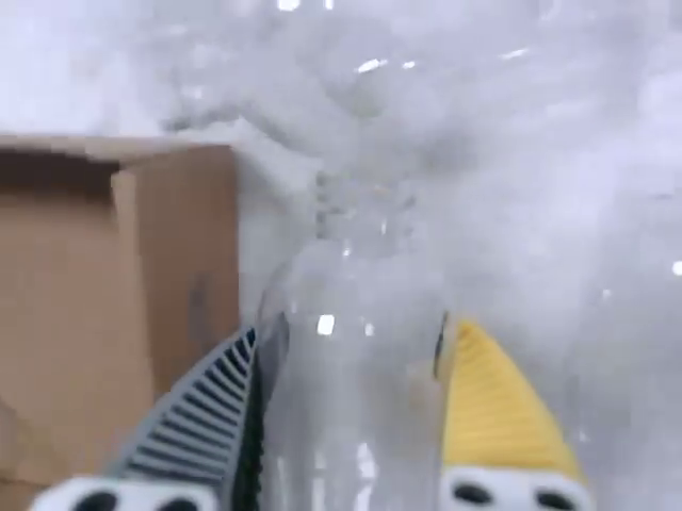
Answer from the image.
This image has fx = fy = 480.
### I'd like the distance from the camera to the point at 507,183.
13.9 centimeters

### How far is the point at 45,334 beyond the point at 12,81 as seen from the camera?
3.1 centimeters

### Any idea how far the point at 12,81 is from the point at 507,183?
16.9 centimeters

